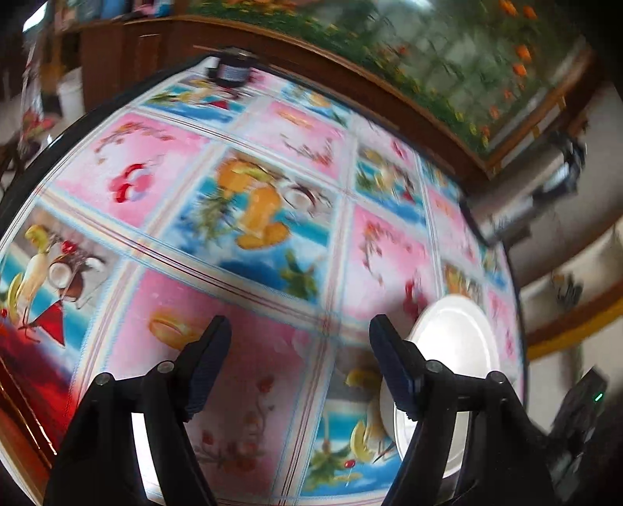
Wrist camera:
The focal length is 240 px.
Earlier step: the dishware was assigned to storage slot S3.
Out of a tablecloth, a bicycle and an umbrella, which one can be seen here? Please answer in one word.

Tablecloth

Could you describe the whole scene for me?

A table is covered with a colorful cloth of pink and blue squares printed with fruit and drinks, and white dishware sits toward the right. Black gripper fingers reach in from the bottom of the view. Behind the table there is a wooden-framed panel with greenery and orange shapes.

From this vantage point, how far off is the point at (341,59)? (Unit: cm)

75.3

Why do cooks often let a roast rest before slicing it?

Resting helps the meat hold on to its juices when it is cut.

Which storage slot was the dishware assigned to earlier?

The dishware was assigned to storage slot S3.

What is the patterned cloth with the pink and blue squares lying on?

The patterned cloth is lying on a table.

